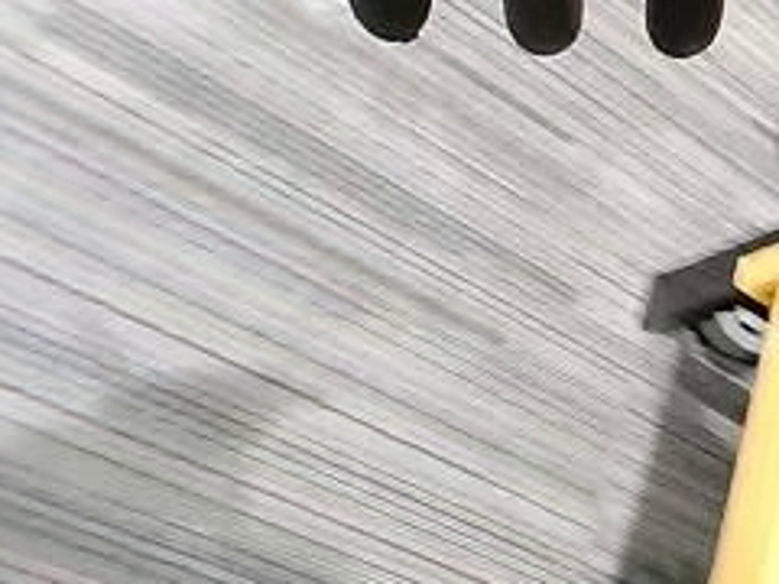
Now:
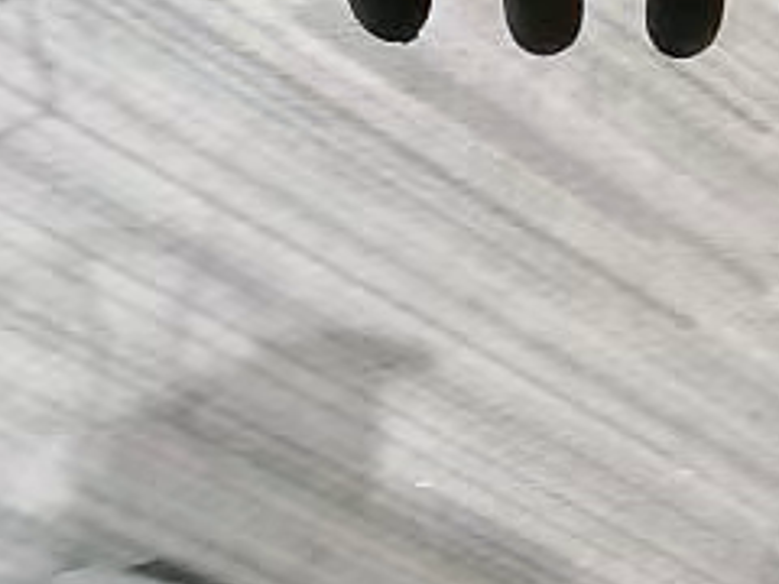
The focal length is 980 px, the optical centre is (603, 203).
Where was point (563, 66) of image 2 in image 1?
[353, 77]
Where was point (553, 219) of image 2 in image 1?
[346, 236]
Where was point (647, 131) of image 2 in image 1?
[447, 142]
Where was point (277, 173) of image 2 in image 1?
[24, 199]
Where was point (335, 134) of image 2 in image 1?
[94, 155]
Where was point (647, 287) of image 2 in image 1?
[450, 303]
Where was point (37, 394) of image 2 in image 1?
out of view
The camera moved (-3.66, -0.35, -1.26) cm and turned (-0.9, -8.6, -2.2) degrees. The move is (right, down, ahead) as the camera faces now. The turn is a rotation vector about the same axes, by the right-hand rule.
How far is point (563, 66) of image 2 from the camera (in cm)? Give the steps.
Same point in image 1: (353, 77)
Lens distortion: small
With the camera's turn undone = (353, 77) rotated by (0.9, 8.6, 2.2) degrees = (510, 58)
Disparity in x = 510 - 563 = -53 px
Pixels from centre = 510 - 603 = -93 px
Depth = (focal length * move right - pixels from centre * move ahead) / disparity = (980 * (-3.66) - (-93) * (-1.26)) / (-53) = (-3586.8 - 117.18) / (-53) = -3703.98 / (-53) = 69.9 cm
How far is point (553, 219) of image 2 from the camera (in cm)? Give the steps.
Same point in image 1: (346, 236)
Lens distortion: small
With the camera's turn undone = (346, 236) rotated by (0.9, 8.6, 2.2) degrees = (498, 213)
Disparity in x = 498 - 553 = -55 px
Pixels from centre = 498 - 603 = -105 px
Depth = (focal length * move right - pixels from centre * move ahead) / disparity = (980 * (-3.66) - (-105) * (-1.26)) / (-55) = (-3586.8 - 132.3) / (-55) = -3719.1 / (-55) = 67.6 cm
